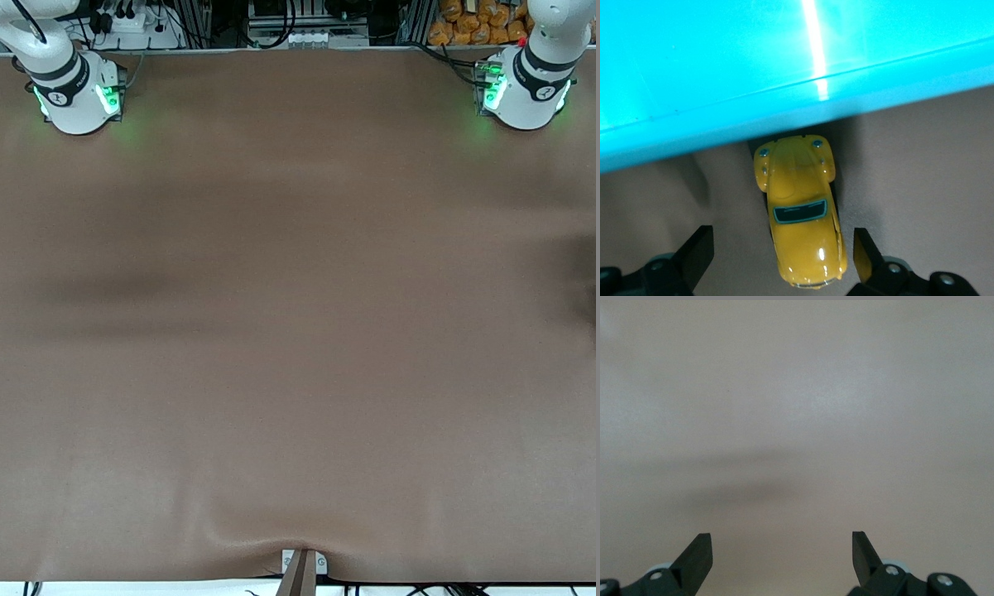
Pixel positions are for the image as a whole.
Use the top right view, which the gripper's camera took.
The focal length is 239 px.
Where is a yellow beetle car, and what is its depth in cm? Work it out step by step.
Pixel: (799, 213)
Opposite edges: (769, 217), (835, 208)
Size in pixels = √((835 − 769)² + (217 − 208)²) = 67 px
True size ≈ 4.0 cm
Distance = focal length × true size / size in pixels = 239 × 4.0 / 67 = 14.3 cm
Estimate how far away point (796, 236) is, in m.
0.139
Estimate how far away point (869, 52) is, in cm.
14.5
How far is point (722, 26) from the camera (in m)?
0.138
